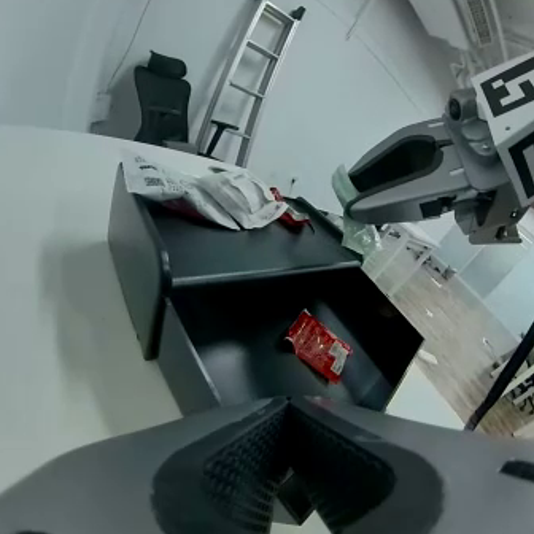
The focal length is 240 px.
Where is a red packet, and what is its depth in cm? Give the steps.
Position in the image: (318, 345)
Endpoints: (292, 325), (343, 368)
Size in pixels = √((343 - 292)² + (368 - 325)²) = 67 px
Physical size ≈ 6.6 cm
Distance = focal length · physical size / size in pixels = 240 · 6.6 / 67 = 23.6 cm
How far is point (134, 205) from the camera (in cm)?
14.1
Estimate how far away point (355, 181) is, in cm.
22.6
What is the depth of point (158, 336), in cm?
13.6
